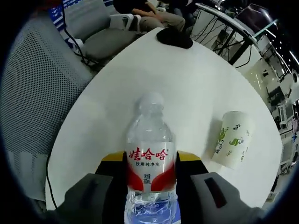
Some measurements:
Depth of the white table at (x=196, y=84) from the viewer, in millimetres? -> That's 177 mm.
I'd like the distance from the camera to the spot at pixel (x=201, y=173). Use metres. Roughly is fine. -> Maybe 0.06 m.
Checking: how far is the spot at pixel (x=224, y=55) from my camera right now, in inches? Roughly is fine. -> Roughly 51 in from the viewpoint.
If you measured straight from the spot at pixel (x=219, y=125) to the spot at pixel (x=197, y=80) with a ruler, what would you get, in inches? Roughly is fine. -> About 4 in, straight-line.
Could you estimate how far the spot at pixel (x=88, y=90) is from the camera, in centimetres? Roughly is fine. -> 15 cm or so.
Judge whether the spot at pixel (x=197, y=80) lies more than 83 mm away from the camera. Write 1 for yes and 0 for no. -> 1
